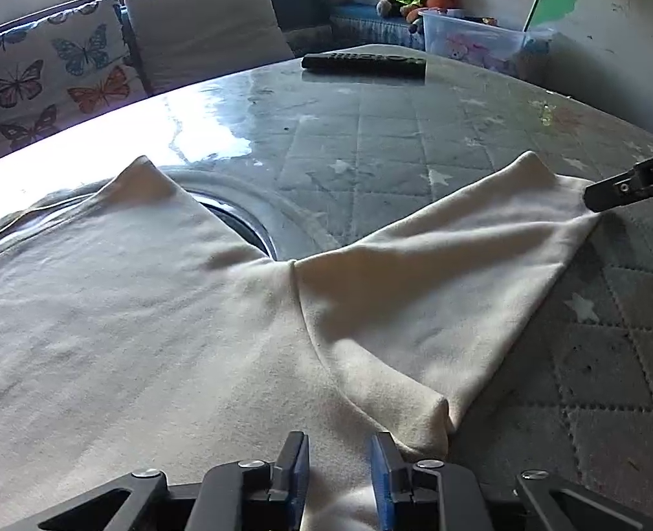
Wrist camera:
For this photo, is the point at (516, 519) or the black remote control at (364, 65) closer to the camera?

the point at (516, 519)

Say whether the plastic toy box at (479, 39) sits closer to the lens than the cream-white garment at (78, 339) does.

no

which is nearer, the point at (499, 59) or the point at (553, 169)

the point at (553, 169)

What distance is the point at (393, 203) from the camera at? A rough figure will do.

32 centimeters

Estimate the distance from the camera to the point at (514, 274). A rough figure will do.

25 centimeters

